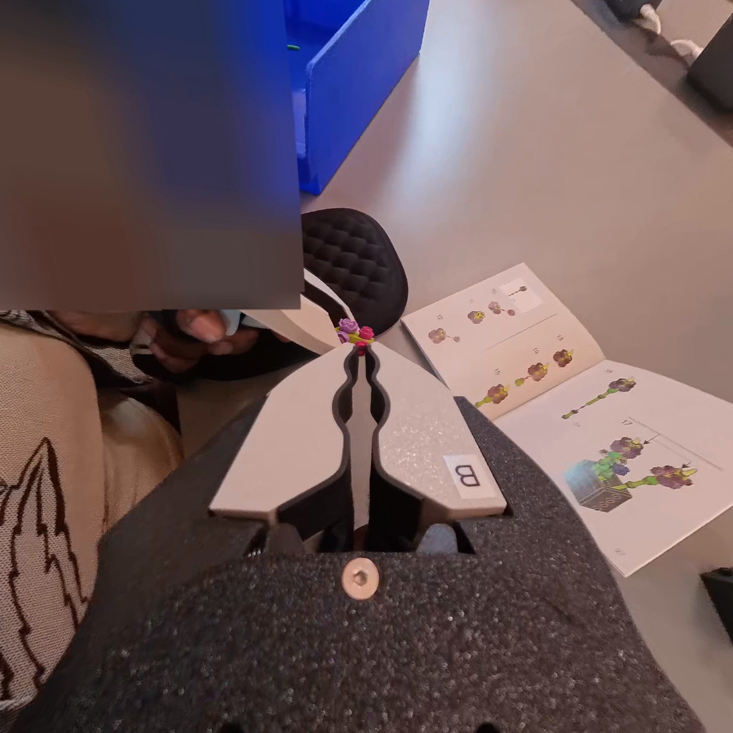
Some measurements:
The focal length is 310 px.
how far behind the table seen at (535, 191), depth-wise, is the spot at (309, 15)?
approximately 9.4 centimetres

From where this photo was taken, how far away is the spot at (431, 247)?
approximately 27.0 centimetres

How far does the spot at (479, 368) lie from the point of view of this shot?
approximately 22.1 centimetres

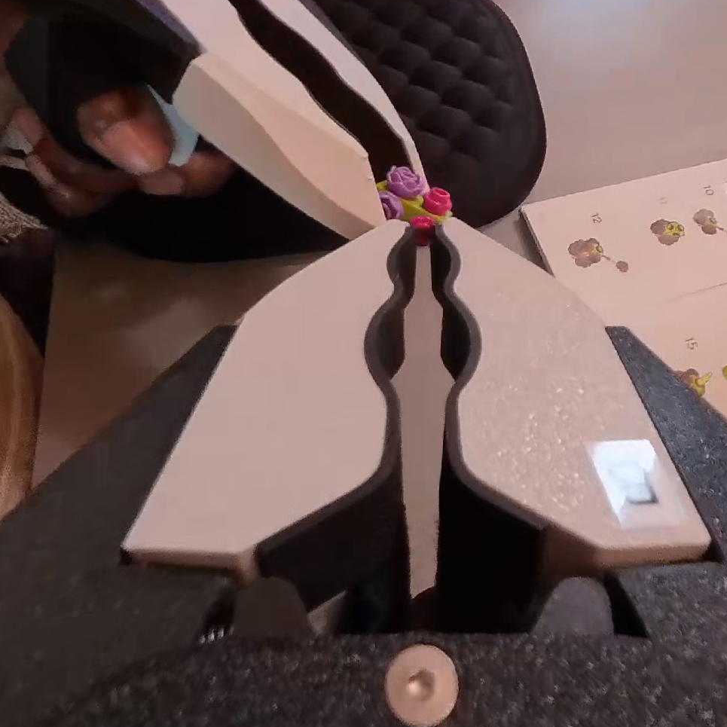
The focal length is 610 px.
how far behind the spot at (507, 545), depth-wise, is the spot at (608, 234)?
approximately 14.9 centimetres

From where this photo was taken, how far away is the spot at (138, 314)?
approximately 22.8 centimetres

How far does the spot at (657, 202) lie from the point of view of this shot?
approximately 22.6 centimetres

